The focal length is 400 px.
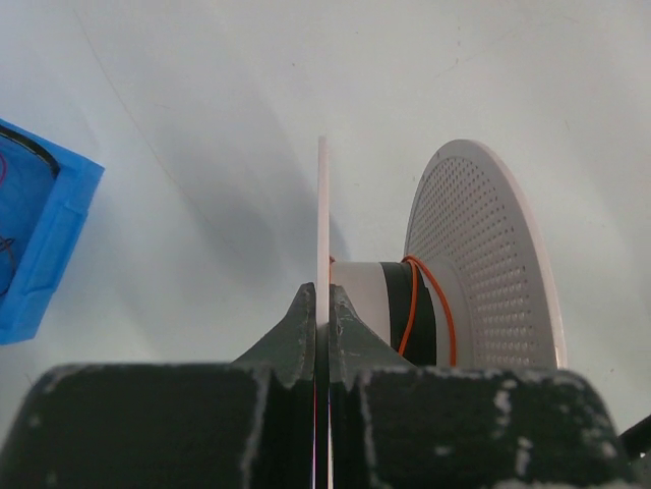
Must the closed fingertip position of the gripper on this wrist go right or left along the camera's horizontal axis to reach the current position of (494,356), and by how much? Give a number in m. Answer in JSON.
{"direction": "right", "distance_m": 0.062}

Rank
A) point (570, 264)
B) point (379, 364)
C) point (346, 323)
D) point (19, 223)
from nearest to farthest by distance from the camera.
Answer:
point (379, 364) < point (346, 323) < point (19, 223) < point (570, 264)

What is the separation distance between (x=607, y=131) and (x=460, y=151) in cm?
33.6

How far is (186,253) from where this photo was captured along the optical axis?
359 millimetres

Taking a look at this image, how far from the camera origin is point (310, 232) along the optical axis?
1.209 feet

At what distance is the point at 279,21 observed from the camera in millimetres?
384

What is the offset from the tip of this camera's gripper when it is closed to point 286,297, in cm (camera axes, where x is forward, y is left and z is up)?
(21.3, 3.5, -3.2)

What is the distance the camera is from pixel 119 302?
0.351 m

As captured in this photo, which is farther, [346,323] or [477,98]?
[477,98]

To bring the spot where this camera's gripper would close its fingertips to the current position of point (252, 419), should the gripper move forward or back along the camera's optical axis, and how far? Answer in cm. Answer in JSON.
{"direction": "back", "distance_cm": 11.6}

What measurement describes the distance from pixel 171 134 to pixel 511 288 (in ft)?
1.095

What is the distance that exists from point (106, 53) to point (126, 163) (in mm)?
107

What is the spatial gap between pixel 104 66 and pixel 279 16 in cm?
17.2

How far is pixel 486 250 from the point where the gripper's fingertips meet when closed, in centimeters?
6.4

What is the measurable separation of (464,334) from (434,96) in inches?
11.73

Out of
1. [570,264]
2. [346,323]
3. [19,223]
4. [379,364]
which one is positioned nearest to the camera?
[379,364]

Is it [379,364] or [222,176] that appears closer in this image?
[379,364]

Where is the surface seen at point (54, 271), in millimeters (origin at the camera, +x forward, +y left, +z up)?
(321, 223, -23)

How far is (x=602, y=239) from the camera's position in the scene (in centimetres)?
39.2

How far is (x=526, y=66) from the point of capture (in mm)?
402

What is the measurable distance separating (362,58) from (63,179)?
11.26 inches

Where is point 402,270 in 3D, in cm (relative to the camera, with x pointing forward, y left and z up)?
(18.5, -3.5, -1.2)

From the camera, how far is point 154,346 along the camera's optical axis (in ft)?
1.147

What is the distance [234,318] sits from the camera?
1.171 feet

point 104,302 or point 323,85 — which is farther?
point 323,85

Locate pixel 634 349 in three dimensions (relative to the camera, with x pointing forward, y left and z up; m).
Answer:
(0.386, -0.306, -0.106)

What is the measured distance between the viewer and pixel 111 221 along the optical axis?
356 millimetres
